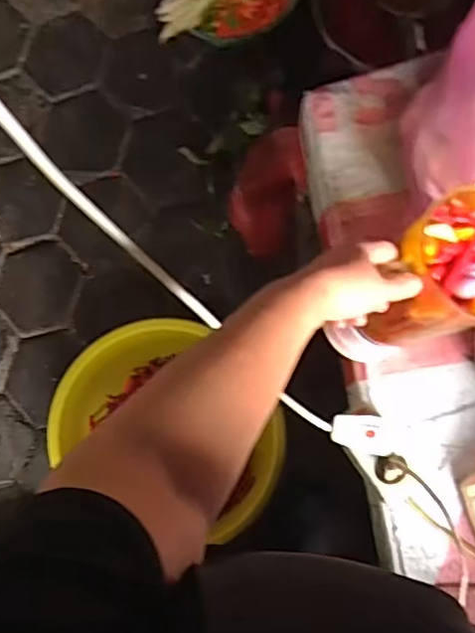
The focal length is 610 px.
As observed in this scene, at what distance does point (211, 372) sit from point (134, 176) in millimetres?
1114

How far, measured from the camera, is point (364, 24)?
4.369 ft

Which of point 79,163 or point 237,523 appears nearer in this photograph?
point 237,523

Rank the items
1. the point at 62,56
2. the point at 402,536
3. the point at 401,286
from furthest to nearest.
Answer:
the point at 62,56, the point at 402,536, the point at 401,286

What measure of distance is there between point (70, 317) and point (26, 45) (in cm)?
65.6

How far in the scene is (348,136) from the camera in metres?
0.80

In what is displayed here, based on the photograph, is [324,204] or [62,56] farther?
[62,56]

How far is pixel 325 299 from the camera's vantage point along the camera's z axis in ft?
1.51

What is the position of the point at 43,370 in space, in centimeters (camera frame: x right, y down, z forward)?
(-43.2, 12.3, 131.0)

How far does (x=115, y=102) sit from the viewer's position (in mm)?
1438

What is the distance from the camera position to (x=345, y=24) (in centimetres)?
135.2

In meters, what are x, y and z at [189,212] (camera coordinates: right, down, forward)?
(-0.107, -0.208, 1.329)

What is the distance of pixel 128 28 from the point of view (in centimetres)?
142.8

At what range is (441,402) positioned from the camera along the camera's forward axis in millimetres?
737

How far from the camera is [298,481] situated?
1.18 metres

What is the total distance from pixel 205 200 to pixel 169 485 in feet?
3.47

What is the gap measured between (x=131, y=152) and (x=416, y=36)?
0.60m

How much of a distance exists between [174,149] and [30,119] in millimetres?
354

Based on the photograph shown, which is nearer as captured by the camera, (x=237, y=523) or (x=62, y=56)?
(x=237, y=523)

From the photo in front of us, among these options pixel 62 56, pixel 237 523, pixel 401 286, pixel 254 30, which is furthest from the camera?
pixel 62 56

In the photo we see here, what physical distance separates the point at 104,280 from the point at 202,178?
0.989 feet

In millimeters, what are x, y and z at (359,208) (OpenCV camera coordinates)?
(144, -123, 785)

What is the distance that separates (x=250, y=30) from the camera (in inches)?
53.51
